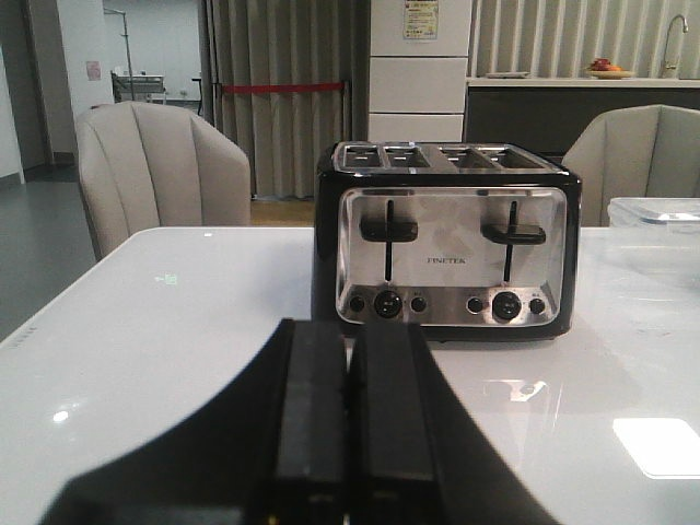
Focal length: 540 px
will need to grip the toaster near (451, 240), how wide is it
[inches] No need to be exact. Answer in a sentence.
The true width of the toaster near (451, 240) is 10 in.
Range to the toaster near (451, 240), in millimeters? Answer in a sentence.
The depth of the toaster near (451, 240) is 508 mm.
